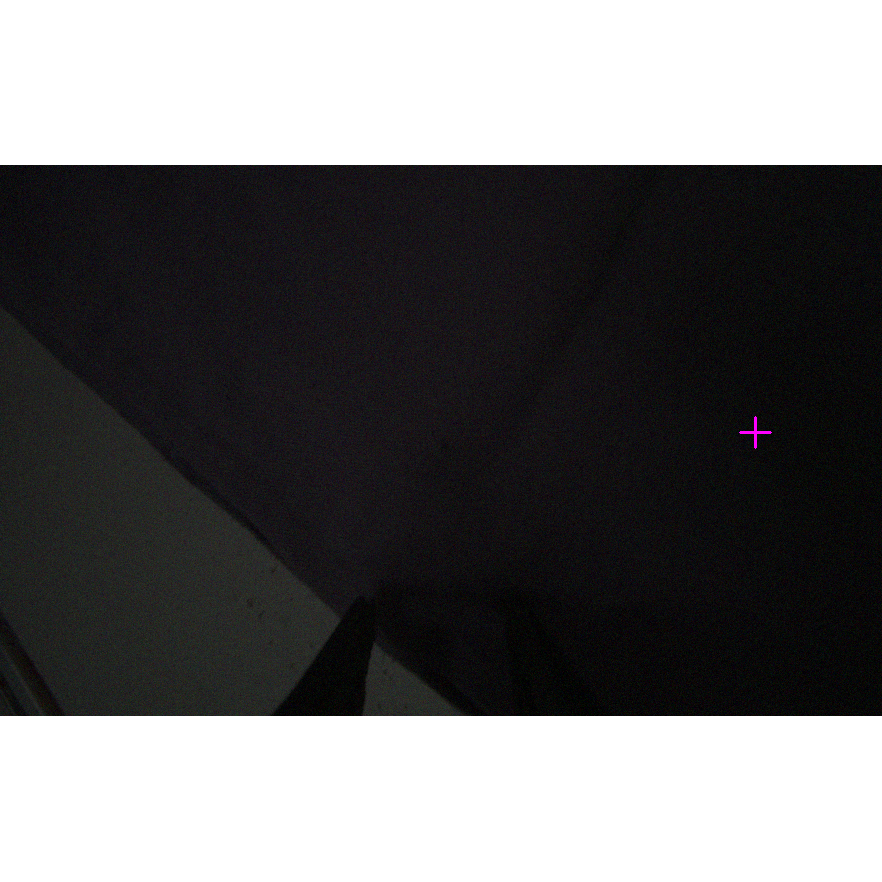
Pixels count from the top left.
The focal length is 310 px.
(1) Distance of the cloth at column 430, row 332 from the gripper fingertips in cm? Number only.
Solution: 8.6
